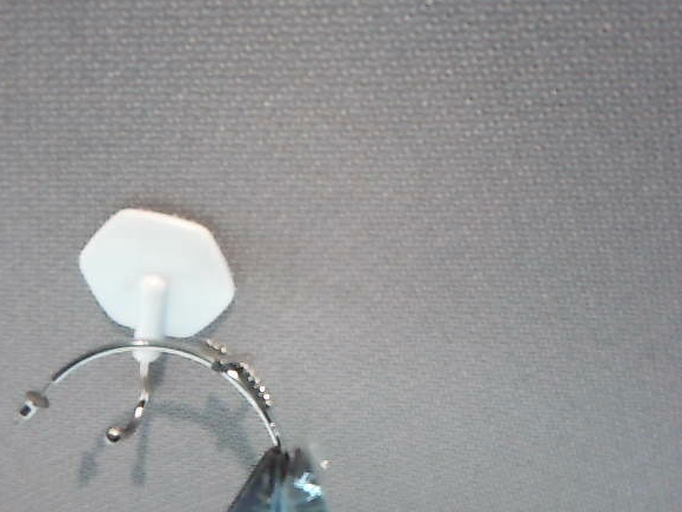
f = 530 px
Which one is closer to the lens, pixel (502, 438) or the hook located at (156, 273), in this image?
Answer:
the hook located at (156, 273)
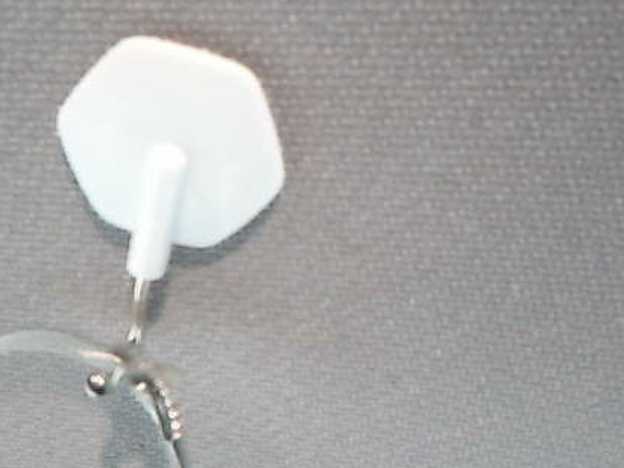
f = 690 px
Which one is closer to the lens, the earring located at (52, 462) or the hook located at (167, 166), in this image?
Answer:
the hook
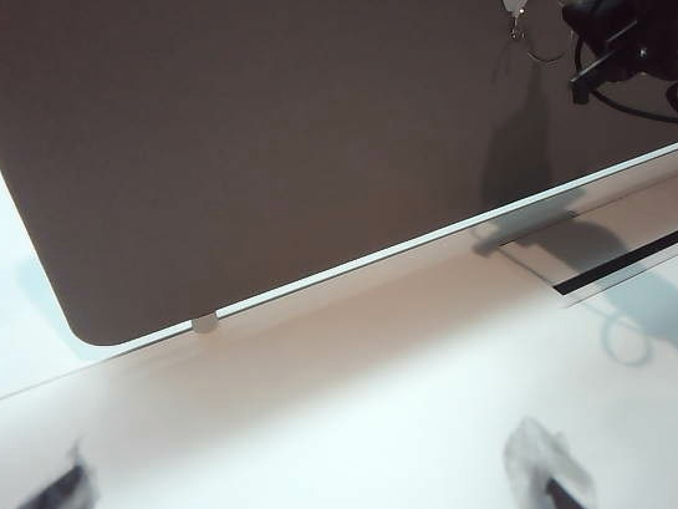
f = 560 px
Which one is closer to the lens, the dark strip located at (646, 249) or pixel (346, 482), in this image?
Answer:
pixel (346, 482)
